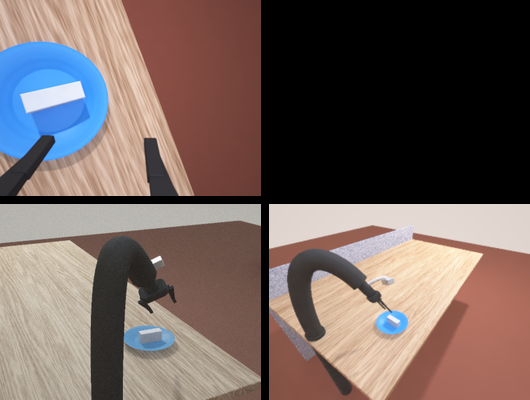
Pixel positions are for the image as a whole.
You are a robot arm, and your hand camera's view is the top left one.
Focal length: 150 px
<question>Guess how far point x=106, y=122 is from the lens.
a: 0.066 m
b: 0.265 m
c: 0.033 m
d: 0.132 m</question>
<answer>b</answer>
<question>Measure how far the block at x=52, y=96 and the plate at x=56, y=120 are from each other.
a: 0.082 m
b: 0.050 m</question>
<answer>b</answer>
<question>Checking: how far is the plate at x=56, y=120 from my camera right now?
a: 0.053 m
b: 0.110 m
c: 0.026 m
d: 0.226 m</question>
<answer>d</answer>
